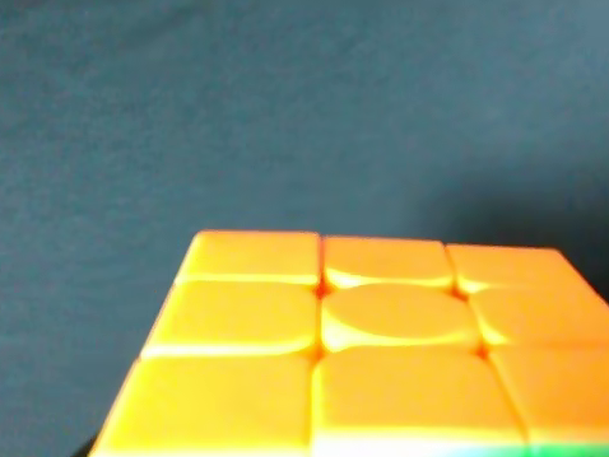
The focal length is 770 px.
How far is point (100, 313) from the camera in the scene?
0.278m

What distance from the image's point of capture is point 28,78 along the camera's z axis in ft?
0.892

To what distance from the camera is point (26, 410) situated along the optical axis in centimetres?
28.0

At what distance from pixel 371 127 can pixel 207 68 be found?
0.200 feet

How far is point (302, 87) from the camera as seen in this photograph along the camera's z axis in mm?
273

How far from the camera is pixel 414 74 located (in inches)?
10.75

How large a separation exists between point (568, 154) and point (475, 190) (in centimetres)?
3.6

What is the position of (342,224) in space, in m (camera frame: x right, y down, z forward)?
(0.013, -0.001, 0.277)

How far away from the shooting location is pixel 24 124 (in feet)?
0.896

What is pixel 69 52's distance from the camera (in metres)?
0.271

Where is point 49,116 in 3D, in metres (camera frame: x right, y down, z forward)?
(-0.088, -0.039, 0.273)

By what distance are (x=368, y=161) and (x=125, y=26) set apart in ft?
0.314

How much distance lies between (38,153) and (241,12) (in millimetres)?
85

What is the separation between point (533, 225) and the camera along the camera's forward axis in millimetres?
277

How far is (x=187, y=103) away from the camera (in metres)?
0.273

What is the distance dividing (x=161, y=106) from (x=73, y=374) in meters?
0.100

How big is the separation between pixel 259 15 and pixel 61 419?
158mm

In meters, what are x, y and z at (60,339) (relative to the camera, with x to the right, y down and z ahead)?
(-0.086, 0.039, 0.279)
